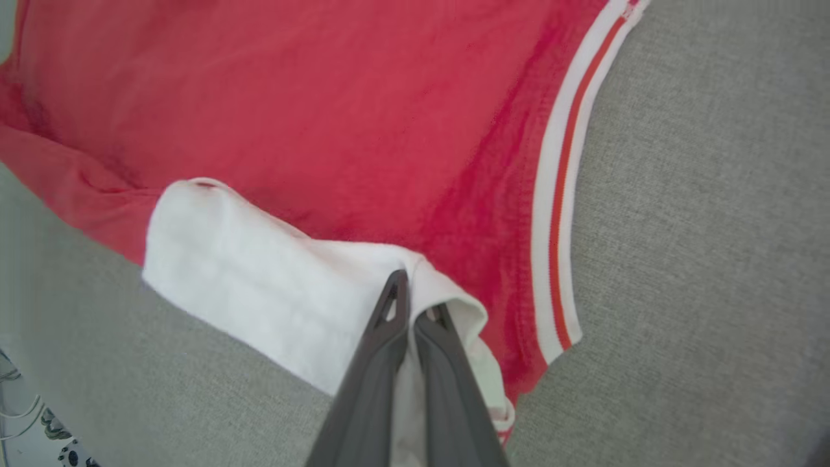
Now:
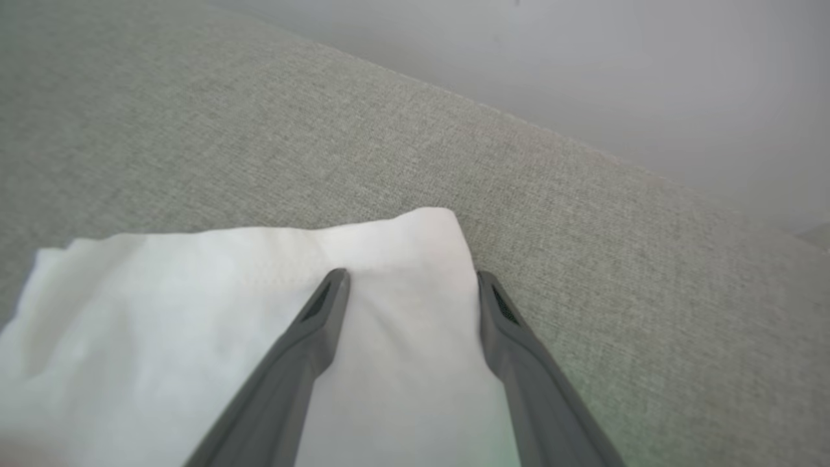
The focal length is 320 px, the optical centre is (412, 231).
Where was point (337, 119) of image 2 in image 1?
out of view
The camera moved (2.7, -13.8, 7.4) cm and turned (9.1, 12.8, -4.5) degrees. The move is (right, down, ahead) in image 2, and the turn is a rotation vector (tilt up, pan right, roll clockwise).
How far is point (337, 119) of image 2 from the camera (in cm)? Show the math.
Same point in image 1: out of view, so can't triangulate
Depth by eye ≈ 15.0 cm
